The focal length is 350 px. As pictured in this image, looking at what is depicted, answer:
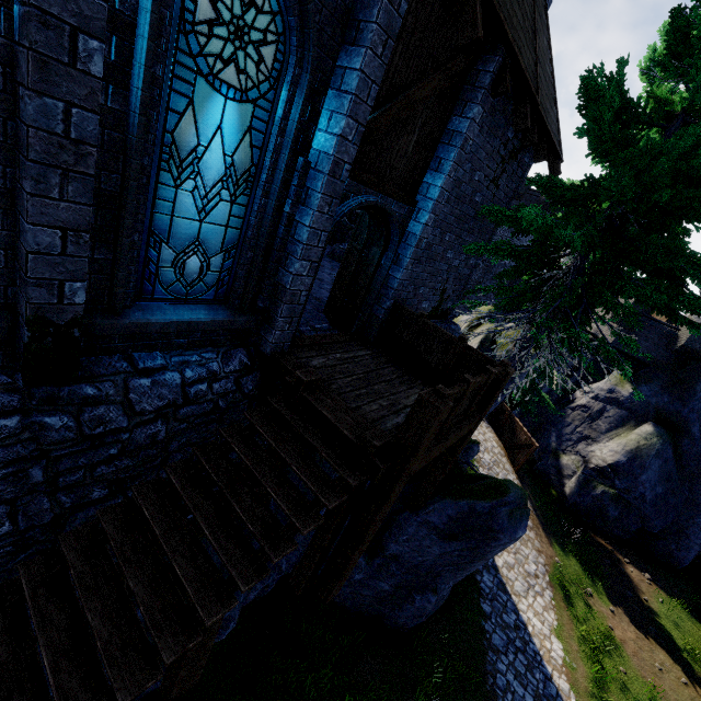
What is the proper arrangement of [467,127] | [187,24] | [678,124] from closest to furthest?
[187,24]
[467,127]
[678,124]

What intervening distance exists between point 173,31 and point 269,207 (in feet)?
6.29

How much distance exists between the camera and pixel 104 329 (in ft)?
13.2

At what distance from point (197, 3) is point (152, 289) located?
2920mm

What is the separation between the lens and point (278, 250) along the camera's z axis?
5.27 m

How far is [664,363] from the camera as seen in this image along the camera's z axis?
21297mm

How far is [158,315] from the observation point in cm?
445

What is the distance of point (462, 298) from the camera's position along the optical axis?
120 ft

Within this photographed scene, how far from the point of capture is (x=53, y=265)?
3139mm

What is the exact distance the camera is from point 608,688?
38.1ft

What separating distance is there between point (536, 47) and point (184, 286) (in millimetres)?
8776

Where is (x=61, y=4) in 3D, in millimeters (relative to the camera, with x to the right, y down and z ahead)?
(-1975, -2365, 2398)

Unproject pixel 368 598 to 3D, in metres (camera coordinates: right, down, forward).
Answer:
(0.49, 6.71, 9.48)

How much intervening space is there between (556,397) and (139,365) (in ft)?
88.9

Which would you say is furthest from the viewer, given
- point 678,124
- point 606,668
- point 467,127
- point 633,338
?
point 606,668

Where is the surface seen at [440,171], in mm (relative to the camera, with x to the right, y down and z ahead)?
(1751, -3471, 6793)

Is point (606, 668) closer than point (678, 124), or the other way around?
point (678, 124)

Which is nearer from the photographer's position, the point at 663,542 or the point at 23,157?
the point at 23,157

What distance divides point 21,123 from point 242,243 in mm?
2491

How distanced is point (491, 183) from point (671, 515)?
67.9ft

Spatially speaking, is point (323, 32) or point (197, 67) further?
point (323, 32)

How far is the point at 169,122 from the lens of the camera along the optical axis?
11.8ft

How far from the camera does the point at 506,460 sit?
19.5 meters
